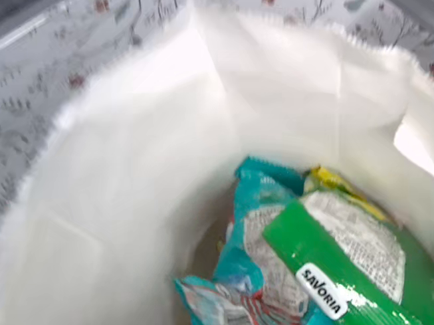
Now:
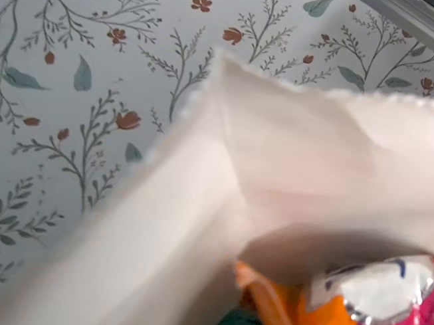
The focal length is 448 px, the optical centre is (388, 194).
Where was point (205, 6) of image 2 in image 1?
[271, 0]
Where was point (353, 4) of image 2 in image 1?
[382, 4]
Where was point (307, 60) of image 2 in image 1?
hidden
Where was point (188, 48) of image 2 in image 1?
hidden
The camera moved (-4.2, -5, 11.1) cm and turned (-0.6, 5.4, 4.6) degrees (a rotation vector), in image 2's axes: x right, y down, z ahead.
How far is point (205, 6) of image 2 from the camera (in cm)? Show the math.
Same point in image 1: (271, 0)
Lens distortion: small, but non-square pixels can throw off triangulation
Depth by eye ≈ 38.2 cm
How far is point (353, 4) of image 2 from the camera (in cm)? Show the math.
Same point in image 1: (382, 4)
Lens distortion: small, but non-square pixels can throw off triangulation
Depth by eye ≈ 41.3 cm
